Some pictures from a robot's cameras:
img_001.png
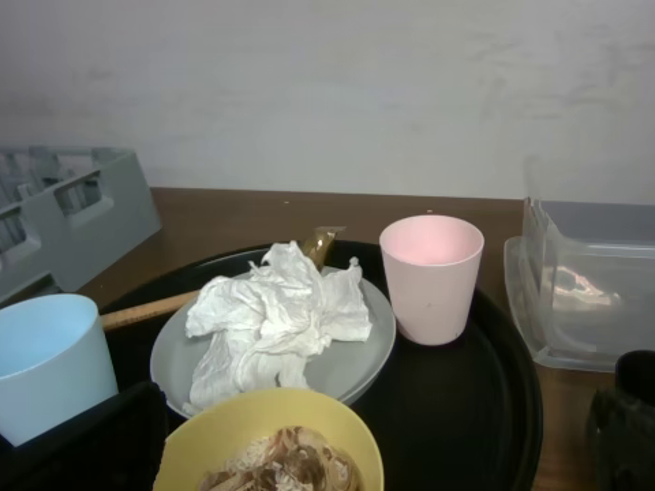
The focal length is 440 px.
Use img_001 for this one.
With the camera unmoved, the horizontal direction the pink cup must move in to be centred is left.
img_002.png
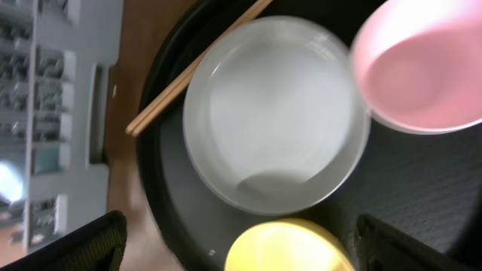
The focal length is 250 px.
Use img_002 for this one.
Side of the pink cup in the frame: right.
